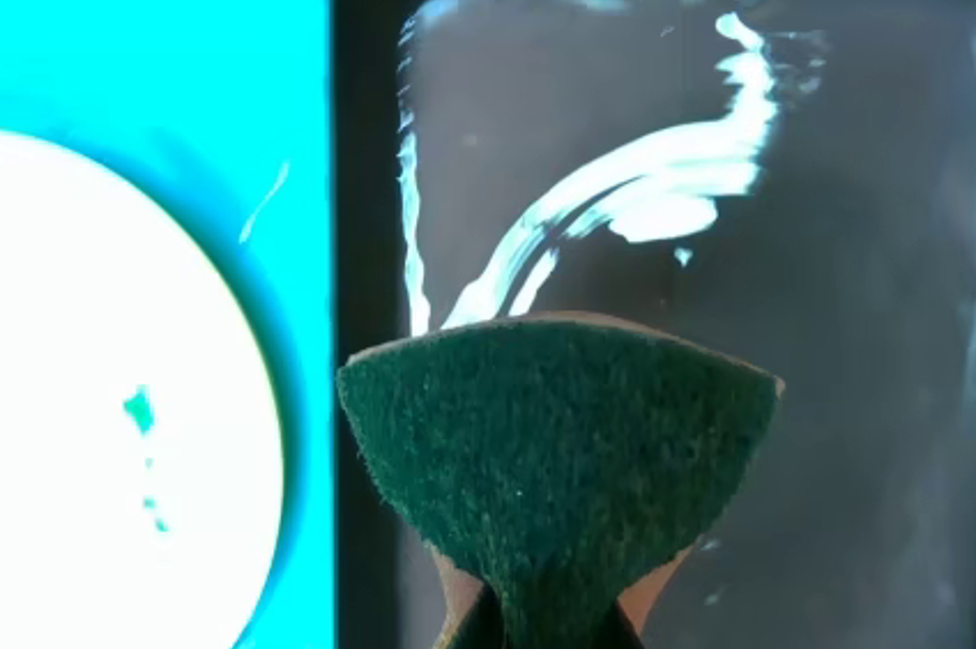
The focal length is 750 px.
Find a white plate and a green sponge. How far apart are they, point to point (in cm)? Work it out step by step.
White plate: pixel (31, 617), depth ≈ 24.0 cm
Green sponge: pixel (558, 429), depth ≈ 8.2 cm
Difference across the image ≈ 18.5 cm
Depth difference = 24.0 − 8.2 = 15.8 cm
Straight-line distance = √(difference across the image² + depth difference²) = √(18.5² + 15.8²) = 24.3 cm
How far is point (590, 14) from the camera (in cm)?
20.4
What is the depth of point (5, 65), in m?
0.223
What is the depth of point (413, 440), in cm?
8.7
